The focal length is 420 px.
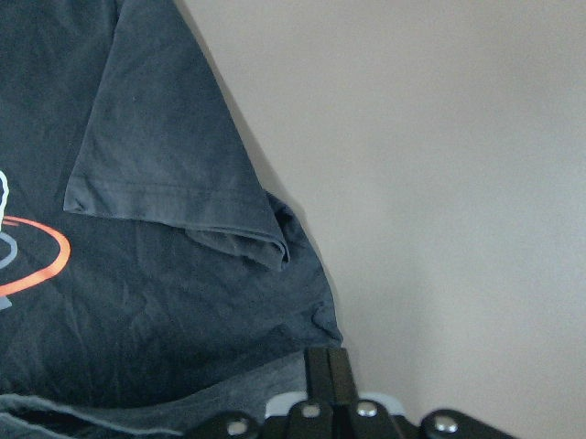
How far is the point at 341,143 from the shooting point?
0.322 m

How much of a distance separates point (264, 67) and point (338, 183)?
0.390 feet

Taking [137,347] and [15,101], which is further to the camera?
[15,101]

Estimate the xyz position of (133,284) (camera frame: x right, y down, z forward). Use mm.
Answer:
(-115, 48, 304)

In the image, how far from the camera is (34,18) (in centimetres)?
35.6

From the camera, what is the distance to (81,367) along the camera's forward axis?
0.950 ft

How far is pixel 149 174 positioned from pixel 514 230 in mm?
262

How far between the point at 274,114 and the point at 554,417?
27.9 centimetres

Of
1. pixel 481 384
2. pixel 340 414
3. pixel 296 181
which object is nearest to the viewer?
pixel 340 414

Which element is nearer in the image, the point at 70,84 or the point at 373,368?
the point at 373,368

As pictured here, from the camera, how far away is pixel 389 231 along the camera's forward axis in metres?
0.301

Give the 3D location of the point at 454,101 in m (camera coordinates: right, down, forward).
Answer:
(0.123, -0.090, 0.326)

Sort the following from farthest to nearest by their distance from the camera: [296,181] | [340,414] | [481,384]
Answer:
[296,181]
[481,384]
[340,414]

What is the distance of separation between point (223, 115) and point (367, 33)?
0.140 meters

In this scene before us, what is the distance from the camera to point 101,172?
31.8 centimetres

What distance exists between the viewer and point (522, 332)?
0.897 feet

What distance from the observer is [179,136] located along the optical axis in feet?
1.030

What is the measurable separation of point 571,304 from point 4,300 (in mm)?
396

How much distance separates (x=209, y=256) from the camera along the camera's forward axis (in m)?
0.309

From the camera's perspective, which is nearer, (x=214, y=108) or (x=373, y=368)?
(x=373, y=368)

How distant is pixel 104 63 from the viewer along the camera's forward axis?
1.126 ft

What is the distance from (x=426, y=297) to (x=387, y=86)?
0.546ft

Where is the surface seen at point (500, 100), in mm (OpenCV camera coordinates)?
(157, -90, 322)
